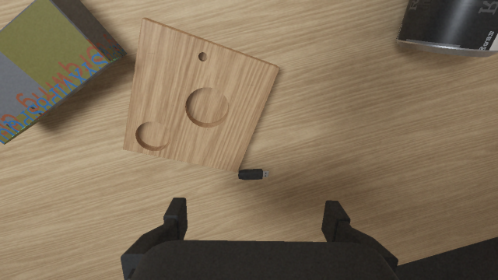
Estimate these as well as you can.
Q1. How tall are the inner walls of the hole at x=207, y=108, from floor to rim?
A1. 1 centimetre

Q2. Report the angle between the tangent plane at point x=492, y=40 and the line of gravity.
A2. 89 degrees

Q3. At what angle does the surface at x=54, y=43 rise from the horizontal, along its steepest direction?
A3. 0 degrees

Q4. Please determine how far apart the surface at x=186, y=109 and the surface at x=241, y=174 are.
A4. 9 centimetres

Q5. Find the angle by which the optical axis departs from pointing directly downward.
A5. 31 degrees

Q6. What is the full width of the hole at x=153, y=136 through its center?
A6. 3 centimetres

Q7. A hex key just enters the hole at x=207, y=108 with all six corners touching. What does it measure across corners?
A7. 4 centimetres

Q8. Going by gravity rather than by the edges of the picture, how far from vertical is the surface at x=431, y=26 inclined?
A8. 25 degrees

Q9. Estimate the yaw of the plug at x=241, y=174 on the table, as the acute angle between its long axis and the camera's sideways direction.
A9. 4 degrees

